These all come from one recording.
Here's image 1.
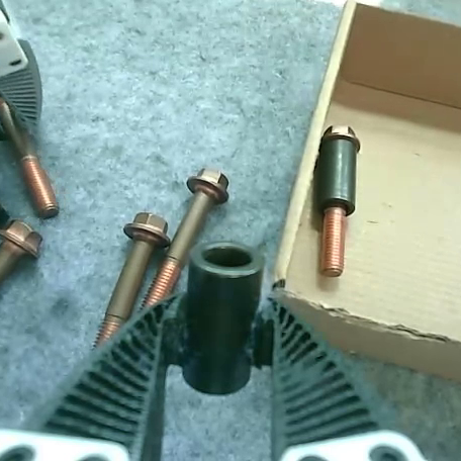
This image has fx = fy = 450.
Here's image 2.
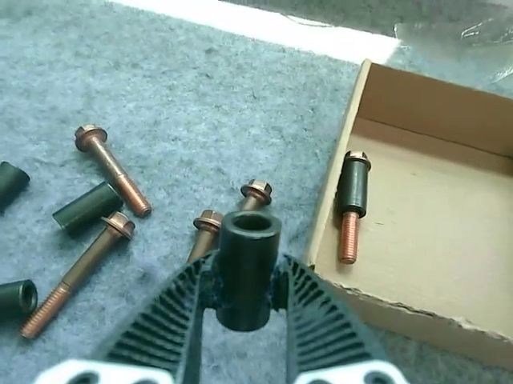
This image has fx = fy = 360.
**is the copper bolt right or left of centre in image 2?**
Left

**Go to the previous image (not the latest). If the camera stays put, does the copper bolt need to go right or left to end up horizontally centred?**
Right

